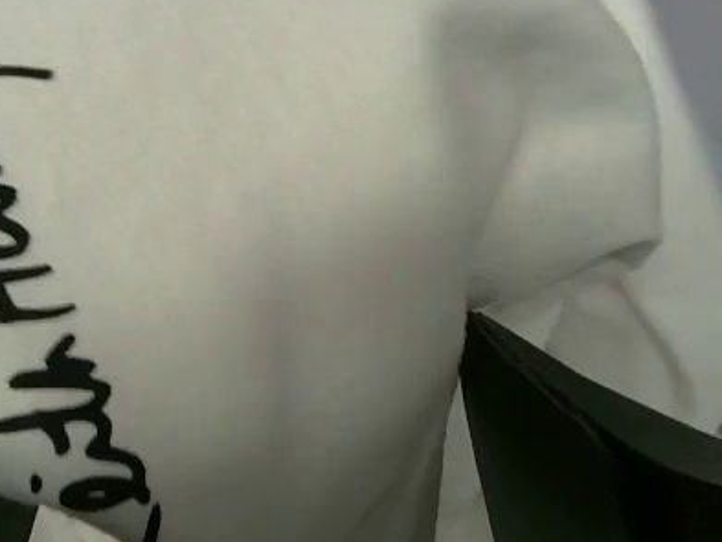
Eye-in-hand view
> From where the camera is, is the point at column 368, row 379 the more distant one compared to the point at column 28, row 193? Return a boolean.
True
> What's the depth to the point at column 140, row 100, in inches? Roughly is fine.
3
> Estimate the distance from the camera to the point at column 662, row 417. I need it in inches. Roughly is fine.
4
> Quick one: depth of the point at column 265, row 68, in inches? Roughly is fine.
3
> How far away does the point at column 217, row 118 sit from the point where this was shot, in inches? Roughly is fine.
3
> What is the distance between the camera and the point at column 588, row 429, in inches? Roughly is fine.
4
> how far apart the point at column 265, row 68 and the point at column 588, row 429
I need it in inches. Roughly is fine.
2
